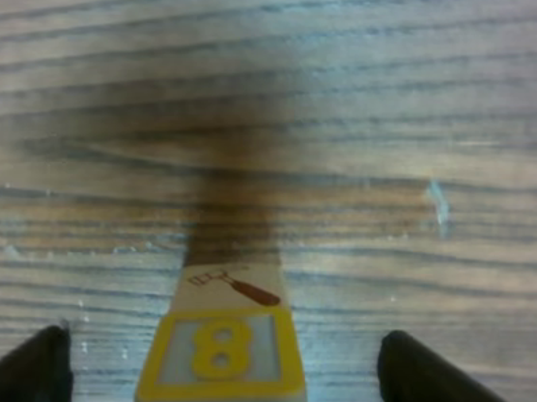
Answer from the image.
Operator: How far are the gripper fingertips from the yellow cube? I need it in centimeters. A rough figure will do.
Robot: 2 cm
